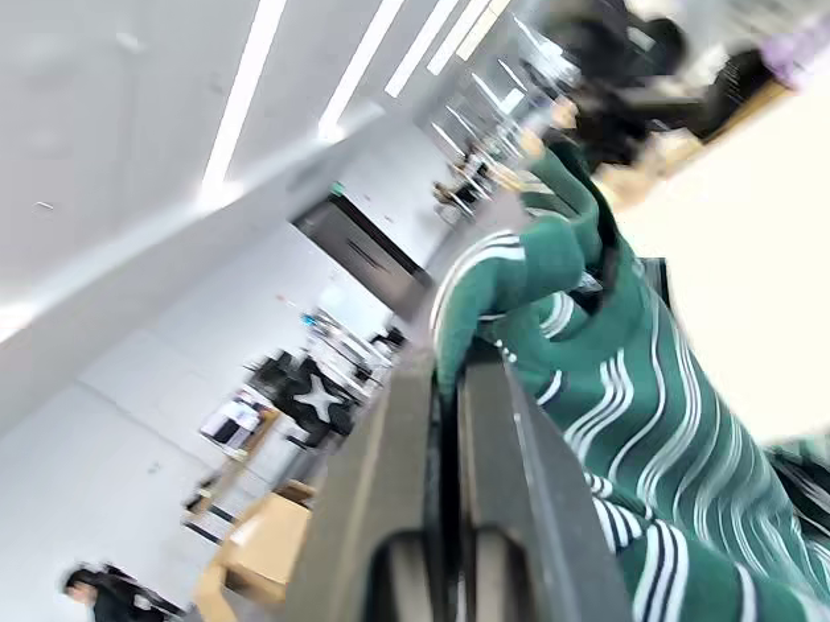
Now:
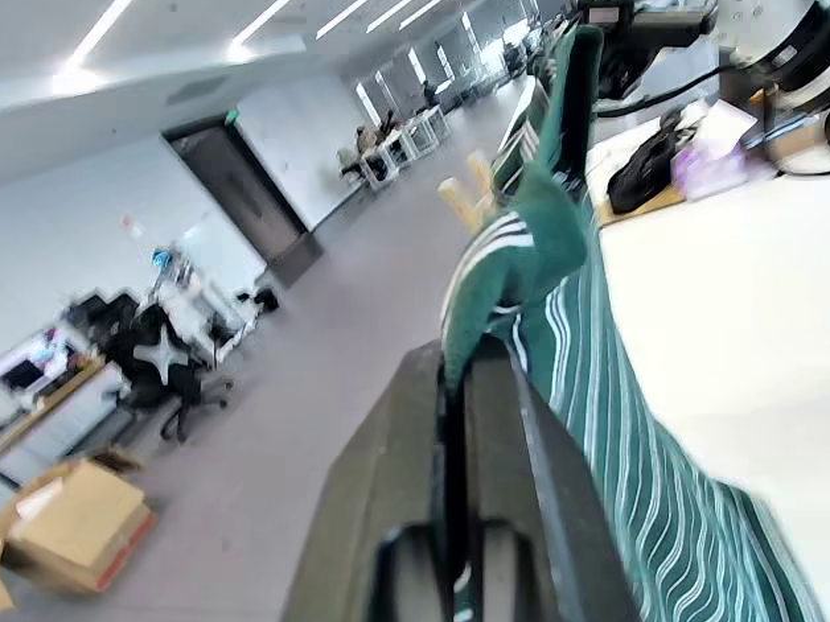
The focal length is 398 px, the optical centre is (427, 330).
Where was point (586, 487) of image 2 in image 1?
on the gripper
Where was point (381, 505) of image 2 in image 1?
on the gripper
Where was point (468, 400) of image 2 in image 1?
on the gripper
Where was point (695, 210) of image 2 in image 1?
[821, 90]
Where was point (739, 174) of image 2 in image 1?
out of view
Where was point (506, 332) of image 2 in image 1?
on the gripper
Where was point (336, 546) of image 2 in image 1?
on the gripper
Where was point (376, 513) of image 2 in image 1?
on the gripper
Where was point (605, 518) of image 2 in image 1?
on the gripper
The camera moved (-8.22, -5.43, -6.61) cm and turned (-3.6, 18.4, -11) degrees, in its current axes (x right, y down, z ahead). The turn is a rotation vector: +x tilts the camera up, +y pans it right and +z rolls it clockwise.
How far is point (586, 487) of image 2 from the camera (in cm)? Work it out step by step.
Match in image 1: it moves with the camera, so can't triangulate
Estimated depth ≈ 5.8 cm
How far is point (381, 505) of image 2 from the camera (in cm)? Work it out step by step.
Match in image 1: it moves with the camera, so can't triangulate
Estimated depth ≈ 5.3 cm
